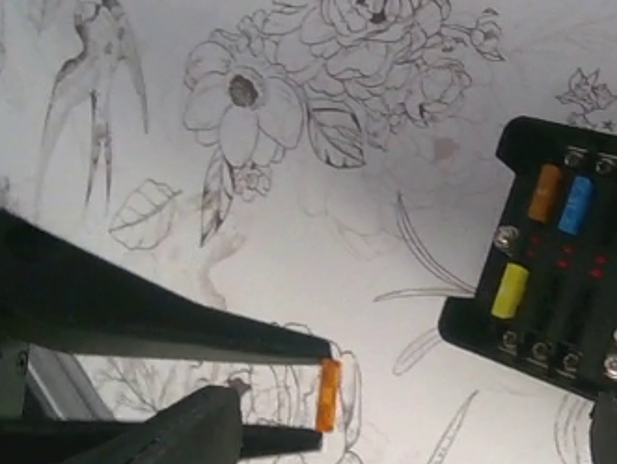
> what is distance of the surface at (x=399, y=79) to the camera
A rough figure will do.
Approx. 13 inches
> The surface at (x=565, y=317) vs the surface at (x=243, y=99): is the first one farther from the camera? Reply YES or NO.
NO
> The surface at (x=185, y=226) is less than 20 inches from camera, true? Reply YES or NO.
YES
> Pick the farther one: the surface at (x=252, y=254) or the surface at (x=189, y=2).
The surface at (x=189, y=2)
